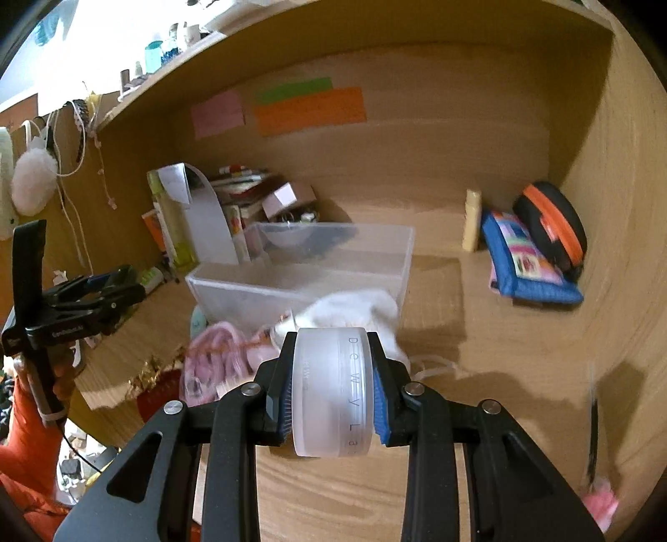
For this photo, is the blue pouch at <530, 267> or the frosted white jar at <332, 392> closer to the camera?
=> frosted white jar
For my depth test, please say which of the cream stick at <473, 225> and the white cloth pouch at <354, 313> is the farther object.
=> cream stick
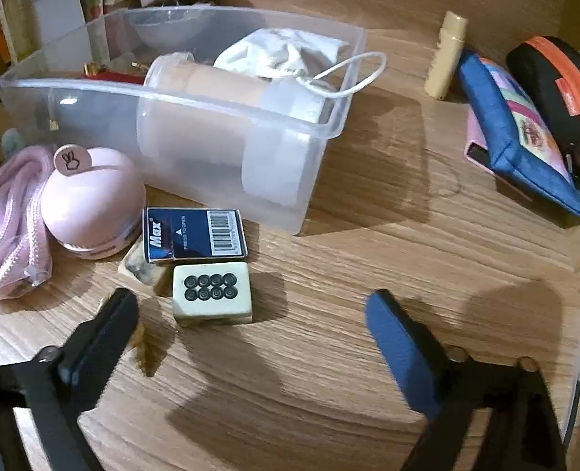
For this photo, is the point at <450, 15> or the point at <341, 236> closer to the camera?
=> point at <341, 236>
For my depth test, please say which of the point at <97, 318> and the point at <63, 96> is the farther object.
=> point at <63, 96>
